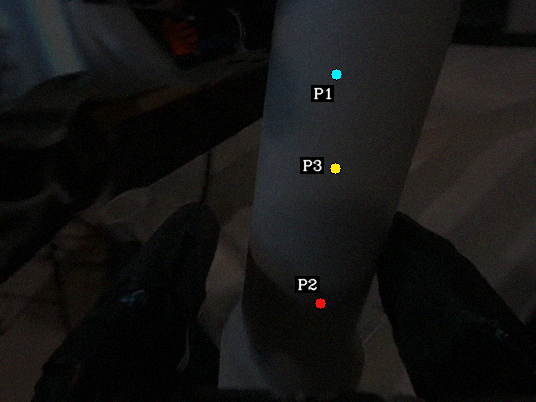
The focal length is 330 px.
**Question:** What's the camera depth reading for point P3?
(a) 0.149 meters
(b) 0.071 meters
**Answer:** (b) 0.071 meters

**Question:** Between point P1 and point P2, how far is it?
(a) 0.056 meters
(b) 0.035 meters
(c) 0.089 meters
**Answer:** (a) 0.056 meters

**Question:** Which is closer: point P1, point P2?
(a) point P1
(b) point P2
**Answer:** (a) point P1

